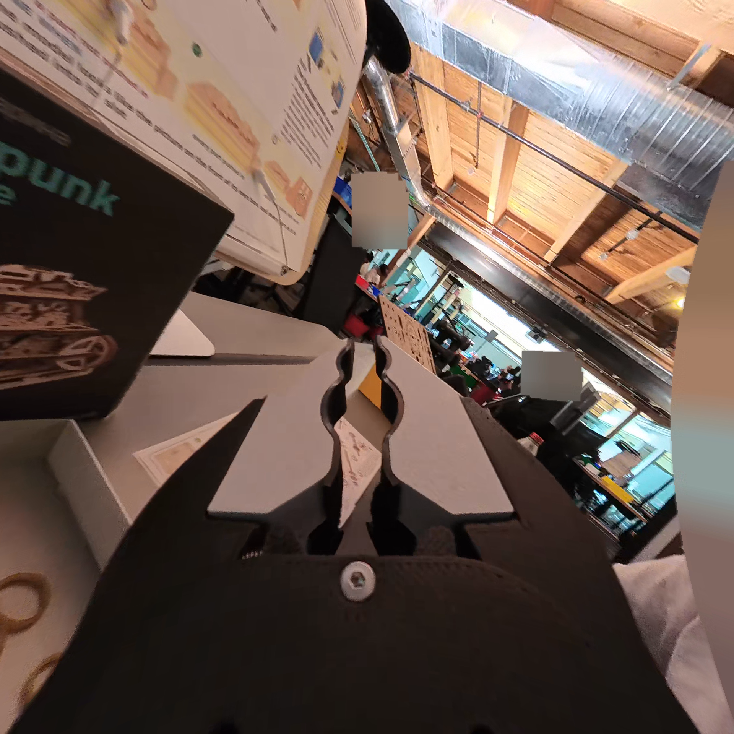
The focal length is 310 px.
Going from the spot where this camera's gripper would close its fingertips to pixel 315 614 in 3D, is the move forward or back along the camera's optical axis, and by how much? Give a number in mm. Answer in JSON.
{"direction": "back", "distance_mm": 106}

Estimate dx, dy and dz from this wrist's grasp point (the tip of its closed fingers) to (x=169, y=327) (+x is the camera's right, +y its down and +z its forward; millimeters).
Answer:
(-231, -31, 207)

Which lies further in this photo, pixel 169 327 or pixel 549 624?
pixel 169 327

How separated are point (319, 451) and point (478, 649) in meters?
0.05

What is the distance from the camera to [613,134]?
2004mm

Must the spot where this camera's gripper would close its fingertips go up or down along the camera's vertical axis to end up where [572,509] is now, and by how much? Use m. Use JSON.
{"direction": "down", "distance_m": 0.044}

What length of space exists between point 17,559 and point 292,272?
0.33 metres

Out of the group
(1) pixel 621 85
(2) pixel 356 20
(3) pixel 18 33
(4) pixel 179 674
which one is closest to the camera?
(4) pixel 179 674

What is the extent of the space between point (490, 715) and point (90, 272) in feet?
0.65

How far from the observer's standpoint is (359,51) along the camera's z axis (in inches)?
13.71

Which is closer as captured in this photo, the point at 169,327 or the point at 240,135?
the point at 240,135

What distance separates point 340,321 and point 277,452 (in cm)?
133.0

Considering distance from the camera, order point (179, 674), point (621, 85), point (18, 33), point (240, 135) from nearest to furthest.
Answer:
point (179, 674), point (18, 33), point (240, 135), point (621, 85)

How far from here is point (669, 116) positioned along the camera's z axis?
1.78 m

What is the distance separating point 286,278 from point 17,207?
0.906 feet

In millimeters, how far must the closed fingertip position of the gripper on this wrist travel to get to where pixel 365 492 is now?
264

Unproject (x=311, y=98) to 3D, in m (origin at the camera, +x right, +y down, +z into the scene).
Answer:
(-0.056, -0.270, 0.310)

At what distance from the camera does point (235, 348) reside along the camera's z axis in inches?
17.27

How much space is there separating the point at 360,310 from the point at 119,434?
191.78 inches

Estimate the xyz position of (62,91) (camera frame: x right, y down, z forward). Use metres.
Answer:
(-0.114, -0.103, 0.116)

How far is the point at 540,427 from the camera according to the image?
6.535 feet

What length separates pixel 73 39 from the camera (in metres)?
0.15

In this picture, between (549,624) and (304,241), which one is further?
(304,241)

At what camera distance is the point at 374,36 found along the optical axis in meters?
1.62

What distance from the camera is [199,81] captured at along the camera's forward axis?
21.6 cm

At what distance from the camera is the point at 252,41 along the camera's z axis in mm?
238

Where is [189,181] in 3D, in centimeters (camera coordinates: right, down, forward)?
(-8.9, -9.3, 15.4)
